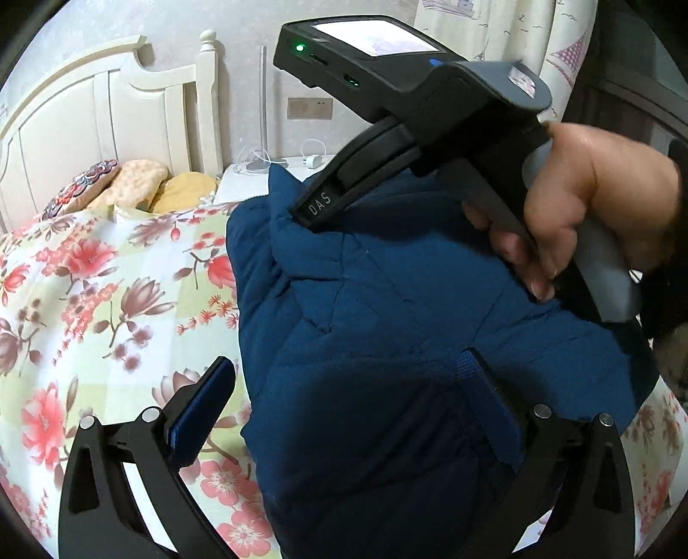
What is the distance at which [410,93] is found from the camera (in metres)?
0.071

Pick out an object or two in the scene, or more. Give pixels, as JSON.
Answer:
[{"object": "large dark blue padded jacket", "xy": [387, 327]}, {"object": "white headboard", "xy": [86, 121]}, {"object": "floral bedspread", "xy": [95, 301]}]

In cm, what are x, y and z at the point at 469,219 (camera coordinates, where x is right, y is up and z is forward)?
(6.3, 3.3, 12.3)

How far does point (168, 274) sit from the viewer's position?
0.714 ft

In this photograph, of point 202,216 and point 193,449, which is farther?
point 202,216

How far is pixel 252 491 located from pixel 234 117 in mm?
1053

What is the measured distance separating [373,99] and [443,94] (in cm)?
3.3

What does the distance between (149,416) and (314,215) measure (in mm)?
115

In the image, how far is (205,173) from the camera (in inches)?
33.01

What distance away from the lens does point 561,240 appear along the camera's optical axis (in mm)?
81

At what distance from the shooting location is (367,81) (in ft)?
0.264

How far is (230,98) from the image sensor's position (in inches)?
28.39

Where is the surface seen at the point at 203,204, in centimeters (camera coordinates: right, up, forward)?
(-41.0, 22.8, 65.9)

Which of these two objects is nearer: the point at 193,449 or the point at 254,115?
the point at 193,449

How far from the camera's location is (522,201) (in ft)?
0.301

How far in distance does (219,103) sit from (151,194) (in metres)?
0.412

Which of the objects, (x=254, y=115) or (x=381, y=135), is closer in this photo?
(x=381, y=135)

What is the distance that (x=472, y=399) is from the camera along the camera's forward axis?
0.091 meters
